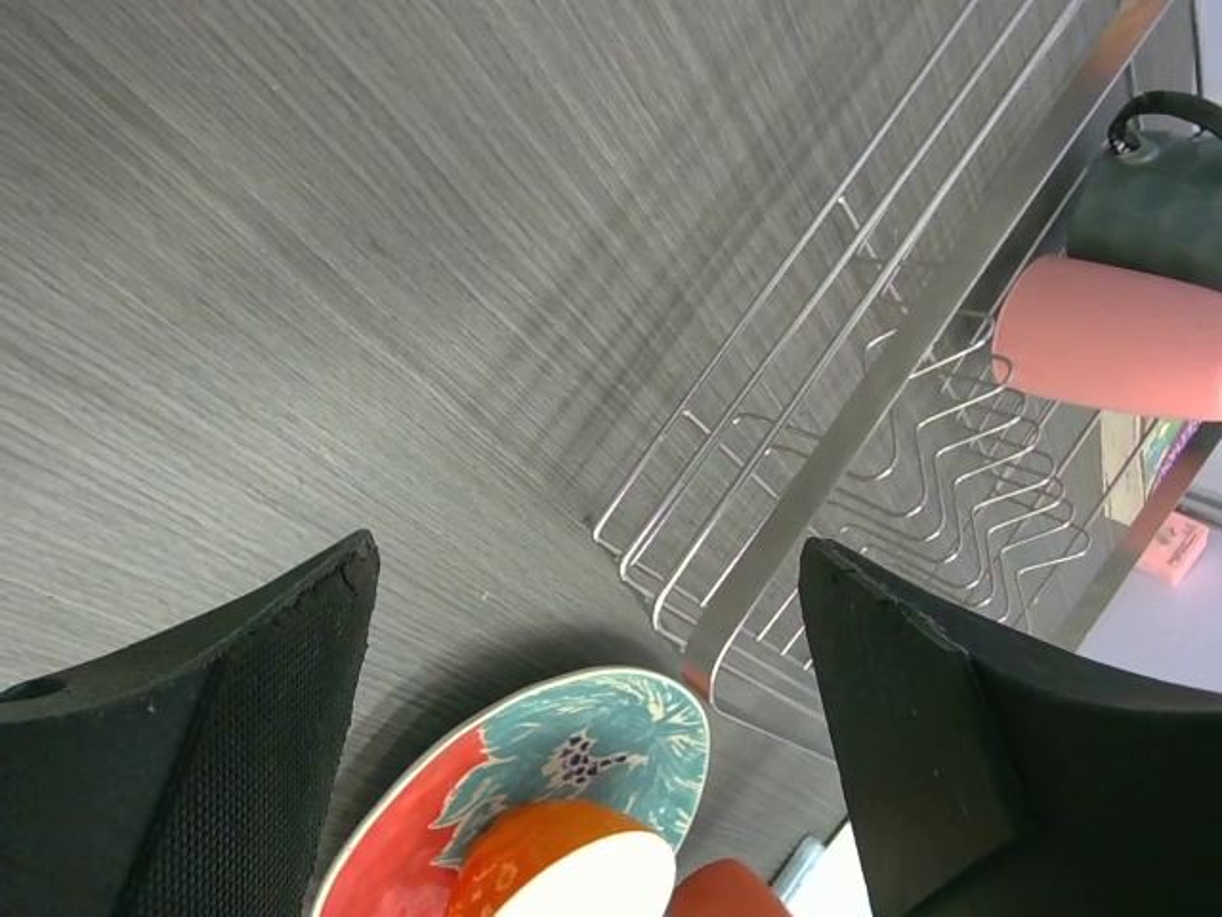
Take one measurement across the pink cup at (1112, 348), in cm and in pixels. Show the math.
Actual size ≈ 7.0 cm
Endpoints: (1102, 406), (1128, 270)
Apparent size = √((1128 - 1102)² + (406 - 270)²) = 138 px
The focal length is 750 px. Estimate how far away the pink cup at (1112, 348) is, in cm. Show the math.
Distance = focal length · actual size / apparent size = 750 · 7.0 / 138 = 38.0 cm
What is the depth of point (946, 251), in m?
0.402
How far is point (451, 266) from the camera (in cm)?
25.0
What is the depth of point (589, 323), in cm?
29.1
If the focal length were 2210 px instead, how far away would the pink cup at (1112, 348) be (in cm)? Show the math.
Distance = focal length · actual size / apparent size = 2210 · 7.0 / 138 = 112.1 cm
